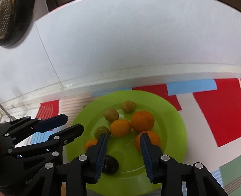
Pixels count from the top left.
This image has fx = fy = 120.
measured distance the spot at pixel (163, 30) to the plate located at (175, 126) (cm) = 19.3
the plate located at (175, 126) or the spot at pixel (120, 89) farther away = spot at pixel (120, 89)
distance between the spot at pixel (111, 5) and the spot at pixel (187, 34) (cm) = 17.3
measured depth of the spot at pixel (160, 59) (cm) = 25.1
distance from camera to the spot at pixel (133, 9) (cm) = 17.7
distance camera to the spot at pixel (46, 152) (cm) = 9.0
the spot at pixel (111, 5) depth from viewpoint (cm) = 17.1
range to the spot at pixel (187, 34) (cm) = 20.3
